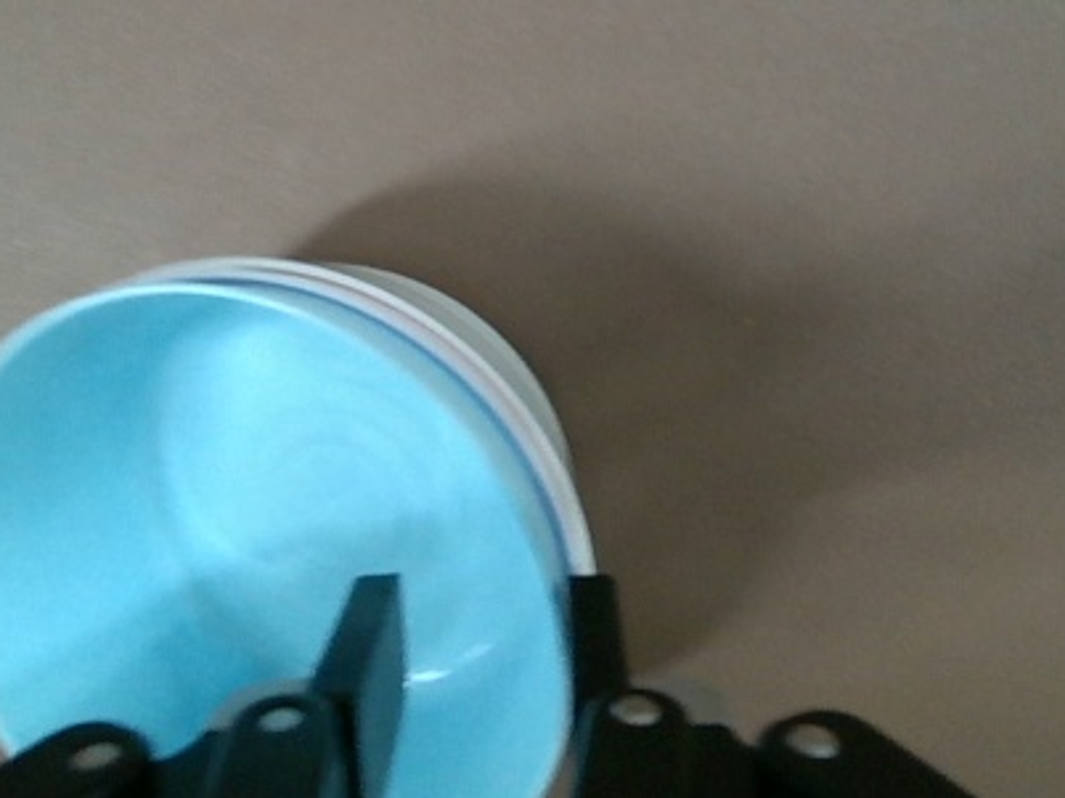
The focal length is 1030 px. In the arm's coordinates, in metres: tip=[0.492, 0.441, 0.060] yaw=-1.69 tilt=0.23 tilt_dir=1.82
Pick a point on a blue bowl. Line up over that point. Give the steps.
Blue bowl: pixel (197, 520)
Going straight down, the gripper lands at: (527, 539)
Offset right in the image ≈ -0.066 m
Offset up in the image ≈ 0.001 m
Image right, in the arm's axes = (cos(yaw), sin(yaw)) = (cos(-1.69), sin(-1.69)) = (-0.119, -0.993)
Image up, in the arm's axes = (-sin(yaw), cos(yaw)) = (0.993, -0.119)
Move = offset right · image right + offset up · image up = -0.066 · (-0.119, -0.993) + 0.001 · (0.993, -0.119) = (0.009, 0.065) m
New position = tip + move = (0.492, 0.441) + (0.009, 0.065) = (0.501, 0.506) m
Length of the move = √(0.009² + 0.065²) = 0.066 m
Lined up before moving (within 0.02 m)? 0.066 ≥ 0.02, so no
